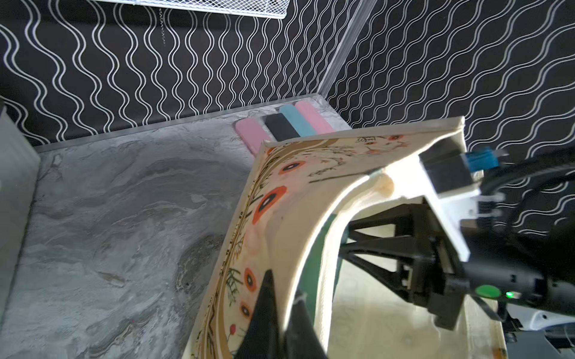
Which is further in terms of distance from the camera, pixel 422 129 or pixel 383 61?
pixel 383 61

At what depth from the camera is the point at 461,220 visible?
171mm

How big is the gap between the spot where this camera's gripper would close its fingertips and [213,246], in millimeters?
363

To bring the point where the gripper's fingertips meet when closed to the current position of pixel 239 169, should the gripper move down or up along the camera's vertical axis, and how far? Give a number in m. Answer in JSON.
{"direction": "up", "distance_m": 0.051}

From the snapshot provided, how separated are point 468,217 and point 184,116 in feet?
2.107

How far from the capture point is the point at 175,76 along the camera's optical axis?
0.497 meters

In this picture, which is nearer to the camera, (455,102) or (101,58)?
(101,58)

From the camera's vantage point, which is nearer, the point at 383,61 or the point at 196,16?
the point at 196,16

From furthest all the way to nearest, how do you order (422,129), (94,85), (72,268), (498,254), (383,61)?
(383,61)
(94,85)
(72,268)
(498,254)
(422,129)

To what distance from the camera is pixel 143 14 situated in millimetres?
381

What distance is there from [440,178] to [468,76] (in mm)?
587

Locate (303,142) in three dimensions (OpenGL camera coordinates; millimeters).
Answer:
(21, 26, -207)

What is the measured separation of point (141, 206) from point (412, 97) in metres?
0.811

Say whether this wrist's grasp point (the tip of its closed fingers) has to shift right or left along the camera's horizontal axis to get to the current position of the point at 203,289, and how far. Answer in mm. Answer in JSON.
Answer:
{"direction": "left", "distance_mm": 147}

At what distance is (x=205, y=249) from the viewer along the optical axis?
1.333ft

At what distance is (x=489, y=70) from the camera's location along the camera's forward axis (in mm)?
506

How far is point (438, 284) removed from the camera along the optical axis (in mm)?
189

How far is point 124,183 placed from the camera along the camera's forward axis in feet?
1.389

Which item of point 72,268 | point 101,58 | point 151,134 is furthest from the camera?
point 151,134

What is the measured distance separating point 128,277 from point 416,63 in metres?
0.882

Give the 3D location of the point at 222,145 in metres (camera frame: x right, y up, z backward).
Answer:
(-0.169, 0.064, -0.562)

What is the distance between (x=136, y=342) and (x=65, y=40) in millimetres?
482

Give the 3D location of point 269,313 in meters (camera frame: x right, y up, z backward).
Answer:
(-0.005, -0.047, -0.070)

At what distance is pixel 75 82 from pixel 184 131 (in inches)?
8.50

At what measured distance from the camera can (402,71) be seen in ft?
2.173

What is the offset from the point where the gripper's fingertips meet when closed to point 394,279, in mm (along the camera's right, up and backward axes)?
(117, -57, -115)

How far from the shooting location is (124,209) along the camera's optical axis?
39.6 cm
